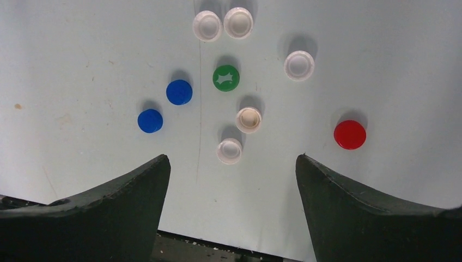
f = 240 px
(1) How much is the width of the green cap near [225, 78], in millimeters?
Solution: 30 mm
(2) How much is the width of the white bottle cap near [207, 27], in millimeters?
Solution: 33 mm
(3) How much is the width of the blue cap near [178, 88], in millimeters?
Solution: 31 mm
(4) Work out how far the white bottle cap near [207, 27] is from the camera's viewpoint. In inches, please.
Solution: 10.2 in
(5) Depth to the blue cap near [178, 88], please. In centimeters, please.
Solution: 28.1 cm
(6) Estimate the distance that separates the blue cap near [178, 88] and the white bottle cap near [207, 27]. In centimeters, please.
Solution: 7.7 cm
